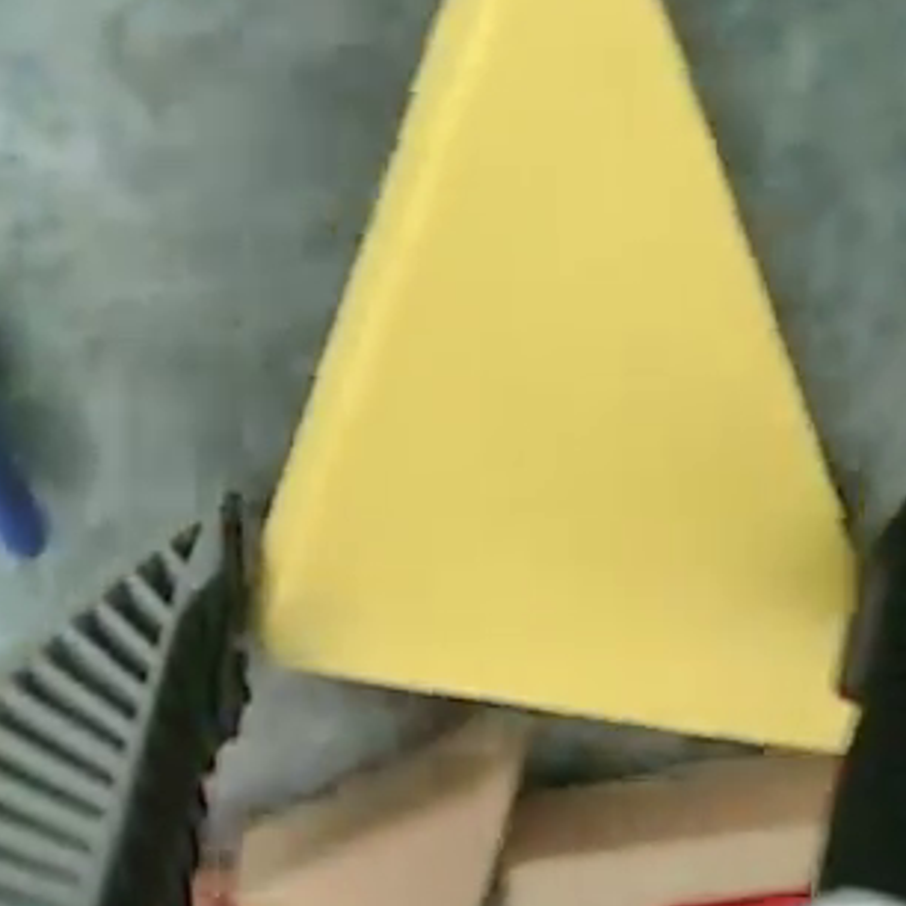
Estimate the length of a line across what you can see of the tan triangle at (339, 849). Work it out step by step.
Actual span: about 2.4 cm
Edge pixels: (256, 827), (487, 890)
Apparent span = sqrt((487 - 256)^2 + (890 - 827)^2) = 239 px
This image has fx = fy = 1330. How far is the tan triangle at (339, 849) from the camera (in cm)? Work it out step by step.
Distance from the camera = focal length * actual span / apparent span = 1330 * 2.4 / 239 = 13.4 cm
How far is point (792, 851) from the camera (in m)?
0.13
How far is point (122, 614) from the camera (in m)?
0.11
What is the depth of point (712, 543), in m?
0.12
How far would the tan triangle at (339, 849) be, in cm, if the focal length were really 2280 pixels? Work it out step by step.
Distance from the camera = focal length * actual span / apparent span = 2280 * 2.4 / 239 = 22.9 cm
